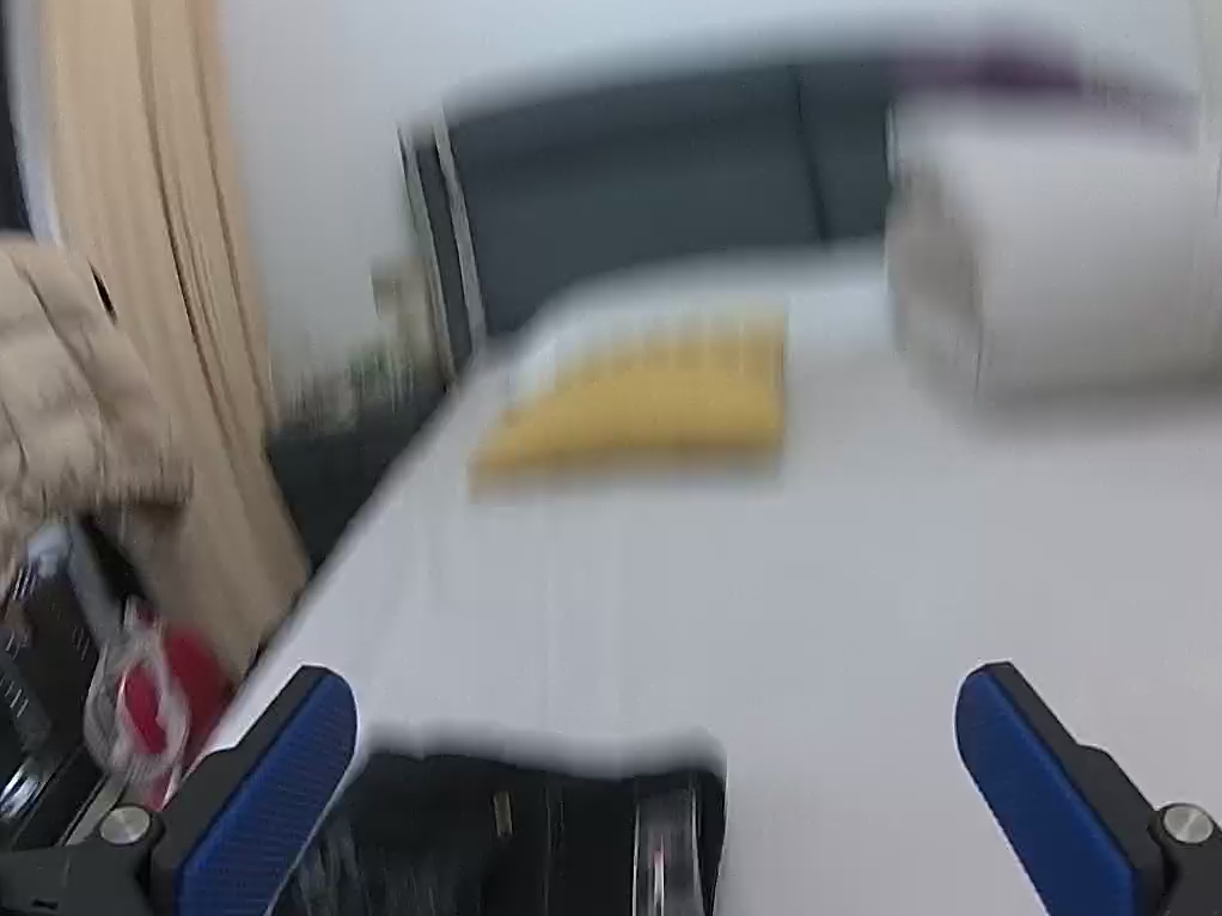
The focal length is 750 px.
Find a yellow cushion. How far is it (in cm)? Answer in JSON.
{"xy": [680, 394], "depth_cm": 90.2}
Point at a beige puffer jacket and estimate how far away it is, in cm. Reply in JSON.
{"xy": [42, 420], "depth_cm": 96.0}
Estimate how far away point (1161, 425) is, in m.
0.776
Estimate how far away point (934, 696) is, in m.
0.466
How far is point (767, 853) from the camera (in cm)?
37.0
